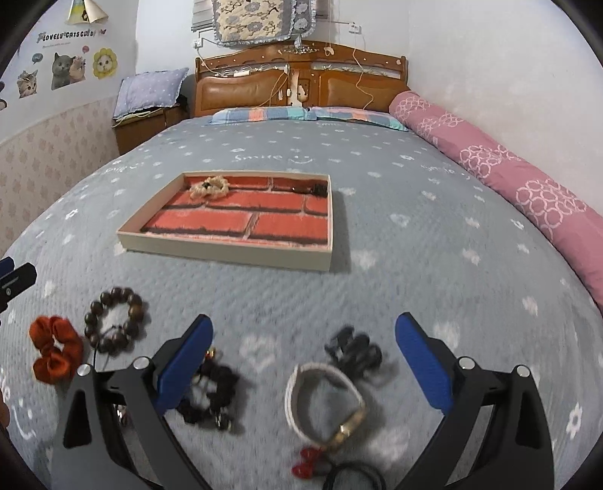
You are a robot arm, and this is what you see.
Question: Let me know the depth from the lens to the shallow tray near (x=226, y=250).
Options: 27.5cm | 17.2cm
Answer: 27.5cm

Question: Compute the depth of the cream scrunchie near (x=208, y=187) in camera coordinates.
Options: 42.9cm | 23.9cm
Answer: 42.9cm

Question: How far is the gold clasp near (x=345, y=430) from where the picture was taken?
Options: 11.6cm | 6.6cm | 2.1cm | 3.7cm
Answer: 11.6cm

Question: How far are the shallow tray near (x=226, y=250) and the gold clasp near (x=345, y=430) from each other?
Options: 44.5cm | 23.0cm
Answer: 23.0cm

